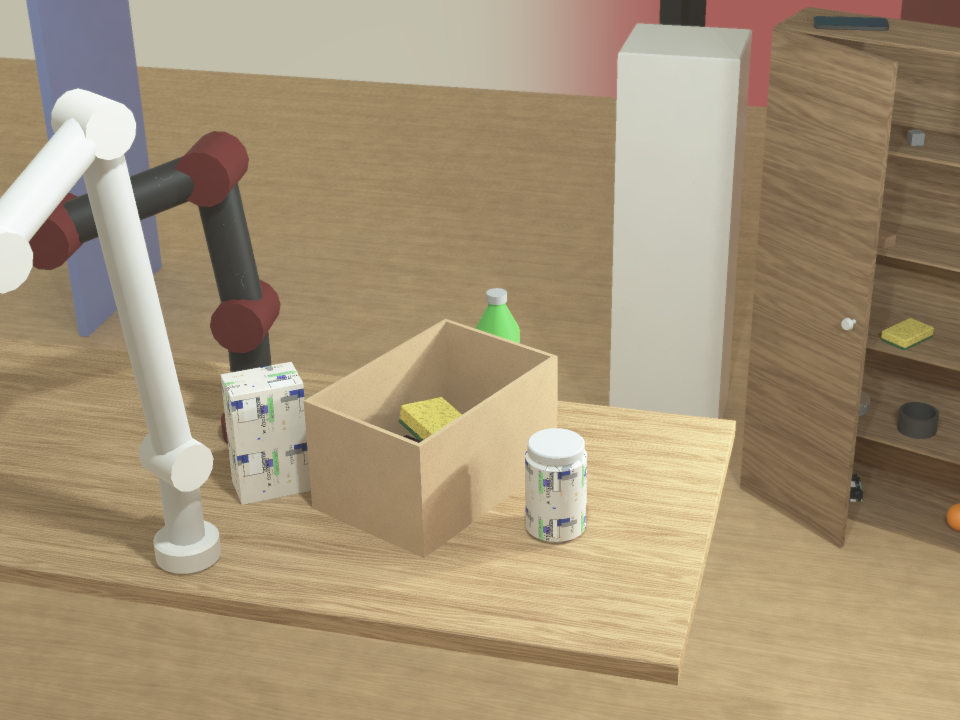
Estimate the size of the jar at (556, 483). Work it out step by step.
Actual size ≈ 15.0 cm
Opposite edges: (556, 428), (556, 542)
Size in the image = 542 - 428 = 114 px
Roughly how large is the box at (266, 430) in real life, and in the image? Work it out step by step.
Actual size ≈ 18.5 cm
Opposite edges: (260, 367), (274, 497)
Size in the image = √((274 - 260)² + (497 - 367)²) = 131 px
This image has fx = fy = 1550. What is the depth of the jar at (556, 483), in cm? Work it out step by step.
Depth = focal length × actual size / size in the image = 1550 × 15.0 / 114 = 203.9 cm
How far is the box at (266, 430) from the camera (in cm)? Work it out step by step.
Depth = focal length × actual size / size in the image = 1550 × 18.5 / 131 = 218.9 cm
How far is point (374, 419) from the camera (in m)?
2.177
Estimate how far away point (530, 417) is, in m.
2.136
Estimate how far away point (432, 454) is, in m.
1.969
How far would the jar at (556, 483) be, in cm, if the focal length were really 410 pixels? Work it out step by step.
Depth = focal length × actual size / size in the image = 410 × 15.0 / 114 = 53.9 cm
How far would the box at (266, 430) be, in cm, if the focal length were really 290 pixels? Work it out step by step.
Depth = focal length × actual size / size in the image = 290 × 18.5 / 131 = 41.0 cm
